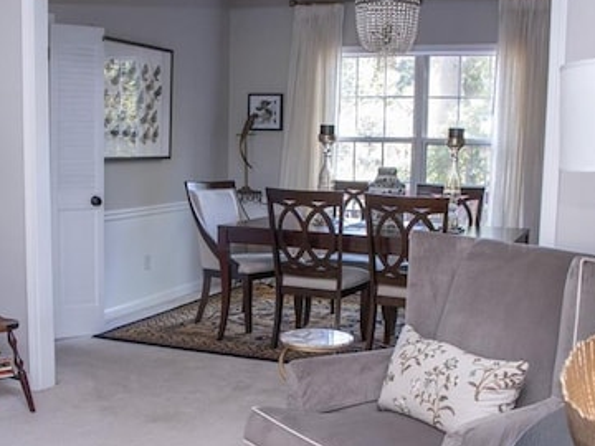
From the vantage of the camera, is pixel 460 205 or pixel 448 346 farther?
pixel 460 205

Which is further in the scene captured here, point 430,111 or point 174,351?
point 430,111

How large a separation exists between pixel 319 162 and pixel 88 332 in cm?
260

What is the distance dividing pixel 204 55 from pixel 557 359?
512cm

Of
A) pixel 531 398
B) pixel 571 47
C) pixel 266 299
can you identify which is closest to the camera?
pixel 531 398

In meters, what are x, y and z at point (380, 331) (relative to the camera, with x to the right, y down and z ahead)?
(0.58, 0.75, 5.79)

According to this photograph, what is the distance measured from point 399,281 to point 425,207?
0.48 m

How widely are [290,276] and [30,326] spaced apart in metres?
1.60

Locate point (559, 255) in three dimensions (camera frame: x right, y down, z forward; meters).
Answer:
(0.79, 0.10, 2.56)

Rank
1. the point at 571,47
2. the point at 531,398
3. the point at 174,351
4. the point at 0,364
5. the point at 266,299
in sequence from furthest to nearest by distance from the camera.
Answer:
the point at 266,299
the point at 174,351
the point at 0,364
the point at 571,47
the point at 531,398

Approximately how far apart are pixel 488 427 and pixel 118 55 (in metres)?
4.40

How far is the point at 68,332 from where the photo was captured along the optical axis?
533 cm

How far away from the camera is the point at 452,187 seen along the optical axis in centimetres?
500

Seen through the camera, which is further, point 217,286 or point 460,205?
point 217,286

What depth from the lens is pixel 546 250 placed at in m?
2.61

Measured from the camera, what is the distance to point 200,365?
4.69 metres

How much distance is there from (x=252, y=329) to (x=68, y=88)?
1947 mm

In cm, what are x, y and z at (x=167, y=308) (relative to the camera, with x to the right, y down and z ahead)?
(-98, 65, 626)

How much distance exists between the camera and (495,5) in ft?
21.6

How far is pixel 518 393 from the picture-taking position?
2464 mm

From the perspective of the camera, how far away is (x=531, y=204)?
6.43 meters

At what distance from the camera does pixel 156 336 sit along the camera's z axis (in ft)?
17.5

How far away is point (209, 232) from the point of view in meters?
5.60
